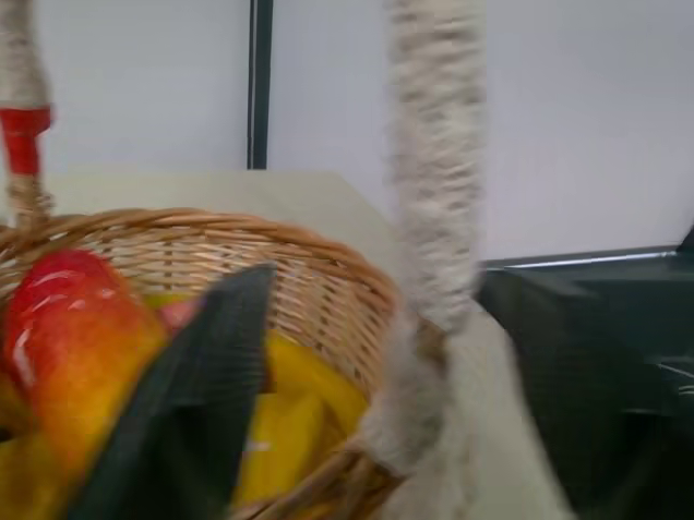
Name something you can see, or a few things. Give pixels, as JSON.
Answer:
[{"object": "yellow banana", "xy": [287, 418]}]

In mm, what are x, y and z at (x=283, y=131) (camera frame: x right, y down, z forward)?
(-123, -248, 826)

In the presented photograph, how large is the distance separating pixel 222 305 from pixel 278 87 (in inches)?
31.63

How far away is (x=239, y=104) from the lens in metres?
0.80

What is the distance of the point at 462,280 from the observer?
0.08m

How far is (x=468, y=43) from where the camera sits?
0.08m

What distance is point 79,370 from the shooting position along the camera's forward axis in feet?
0.49

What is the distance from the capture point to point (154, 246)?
0.25 m

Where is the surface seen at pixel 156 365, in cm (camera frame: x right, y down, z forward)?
(-2.9, 1.6, 6.4)

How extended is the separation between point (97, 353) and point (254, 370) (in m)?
0.10

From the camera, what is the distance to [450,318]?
88 millimetres

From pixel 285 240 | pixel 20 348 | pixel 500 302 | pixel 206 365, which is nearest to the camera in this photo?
pixel 206 365

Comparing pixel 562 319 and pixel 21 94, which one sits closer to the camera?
pixel 562 319

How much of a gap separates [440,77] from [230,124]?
78.9 centimetres

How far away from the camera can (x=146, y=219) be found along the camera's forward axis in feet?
0.80

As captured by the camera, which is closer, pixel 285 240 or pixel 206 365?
pixel 206 365

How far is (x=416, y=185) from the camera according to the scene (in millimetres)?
82

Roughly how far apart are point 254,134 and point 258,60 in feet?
0.43
